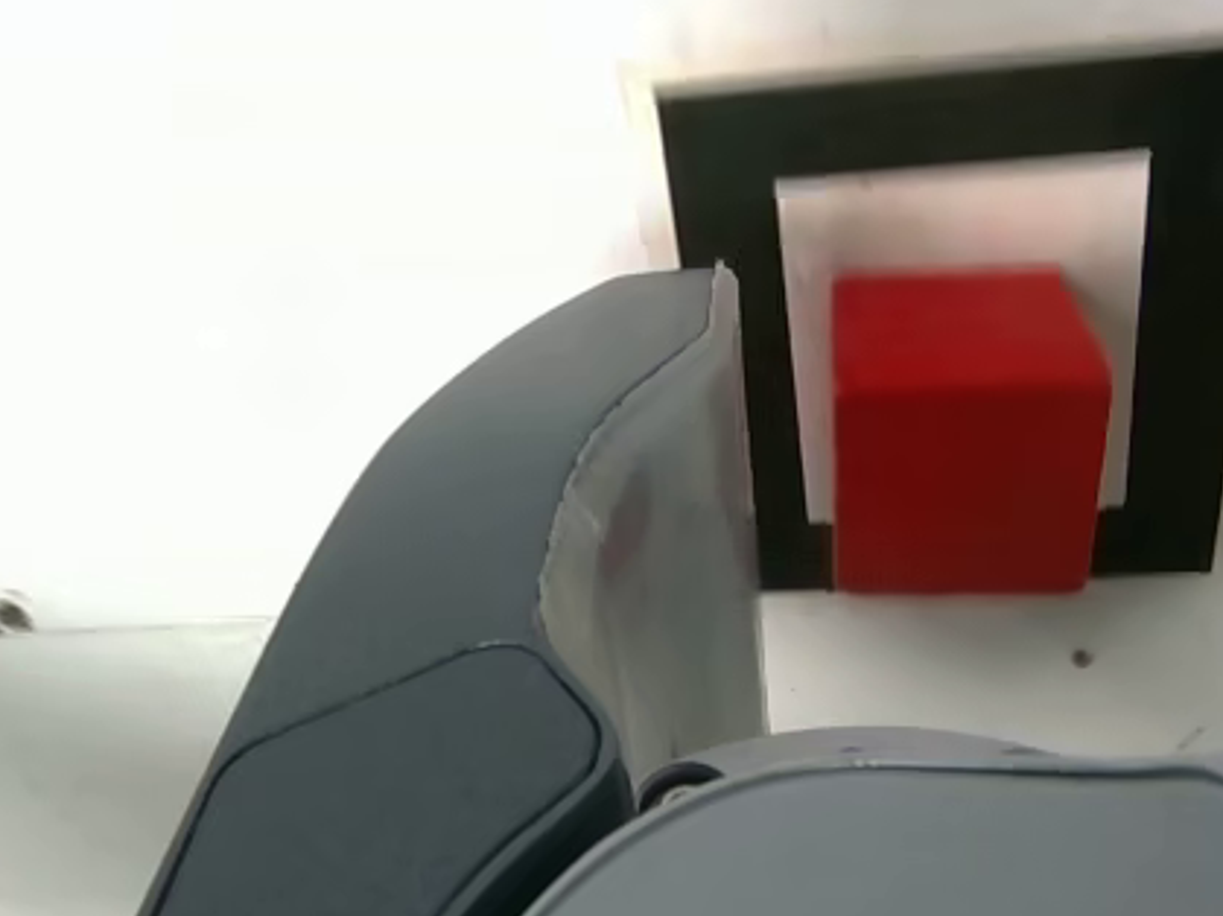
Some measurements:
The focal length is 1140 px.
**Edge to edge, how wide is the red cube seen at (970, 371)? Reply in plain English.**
The red cube seen at (970, 371): about 4.0 cm.

